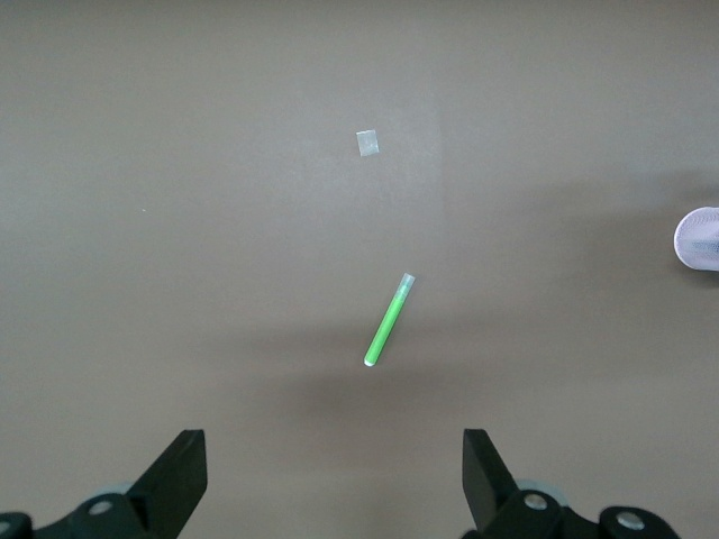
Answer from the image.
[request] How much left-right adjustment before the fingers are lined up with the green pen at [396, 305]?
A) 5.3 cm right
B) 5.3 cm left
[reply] A
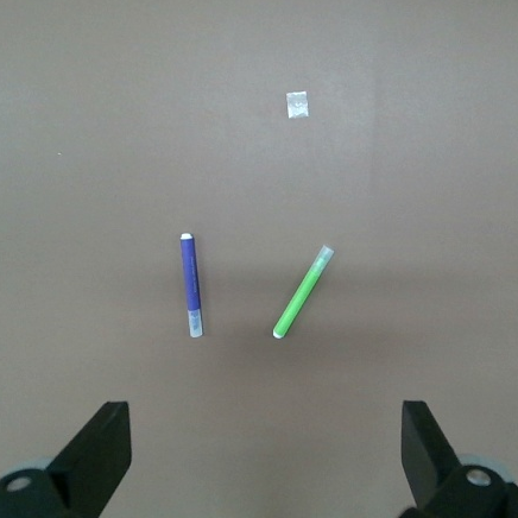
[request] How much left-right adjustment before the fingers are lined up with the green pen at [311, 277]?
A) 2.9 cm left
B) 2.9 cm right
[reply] B
